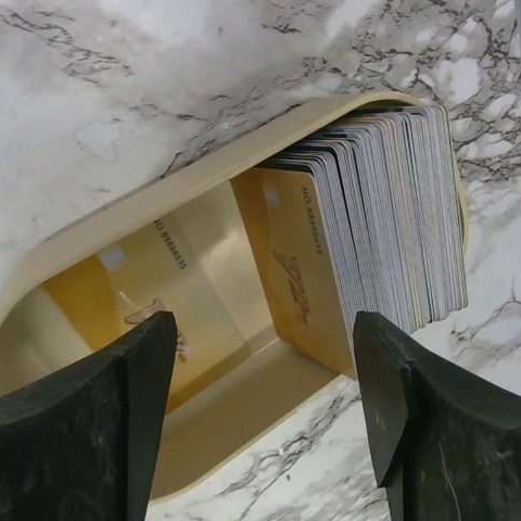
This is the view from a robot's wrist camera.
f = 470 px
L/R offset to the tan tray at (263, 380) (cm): 0.4 to the left
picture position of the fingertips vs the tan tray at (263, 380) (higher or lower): higher
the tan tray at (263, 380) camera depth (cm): 21.2
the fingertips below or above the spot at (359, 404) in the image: above
